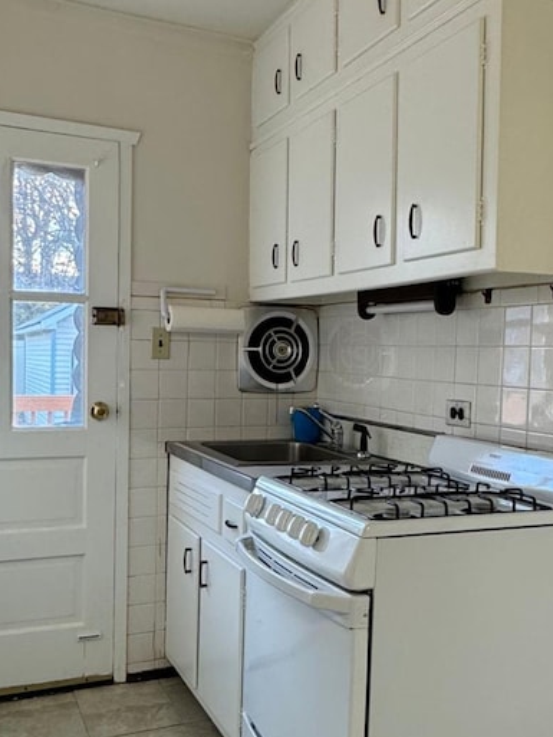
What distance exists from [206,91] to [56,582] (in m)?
2.02

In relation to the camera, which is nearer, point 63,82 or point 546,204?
point 546,204

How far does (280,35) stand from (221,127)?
439mm

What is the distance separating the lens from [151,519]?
3.01 m

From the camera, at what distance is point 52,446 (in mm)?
2864

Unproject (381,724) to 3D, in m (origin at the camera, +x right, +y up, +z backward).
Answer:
(0.21, -0.72, -1.48)

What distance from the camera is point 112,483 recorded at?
9.68ft

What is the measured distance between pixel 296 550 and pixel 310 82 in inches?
66.0

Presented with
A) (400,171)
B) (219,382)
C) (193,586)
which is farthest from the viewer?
(219,382)

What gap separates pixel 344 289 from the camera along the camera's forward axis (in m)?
2.40

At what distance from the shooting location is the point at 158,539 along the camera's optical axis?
3.03m

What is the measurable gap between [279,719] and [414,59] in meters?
1.71

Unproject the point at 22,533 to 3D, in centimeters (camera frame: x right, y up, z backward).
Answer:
(-94, -62, -284)

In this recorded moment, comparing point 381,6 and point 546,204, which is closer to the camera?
point 546,204

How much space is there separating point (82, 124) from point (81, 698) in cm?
215

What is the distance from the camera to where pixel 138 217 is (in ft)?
9.82

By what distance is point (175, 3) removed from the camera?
2.83m

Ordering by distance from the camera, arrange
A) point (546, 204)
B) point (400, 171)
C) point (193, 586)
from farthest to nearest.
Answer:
point (193, 586) → point (400, 171) → point (546, 204)

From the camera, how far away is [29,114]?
283cm

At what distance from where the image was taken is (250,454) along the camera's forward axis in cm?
304

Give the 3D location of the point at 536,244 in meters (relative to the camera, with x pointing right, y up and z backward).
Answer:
(0.61, 0.29, -1.74)

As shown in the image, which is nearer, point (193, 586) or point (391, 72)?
point (391, 72)

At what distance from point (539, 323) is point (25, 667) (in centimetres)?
223
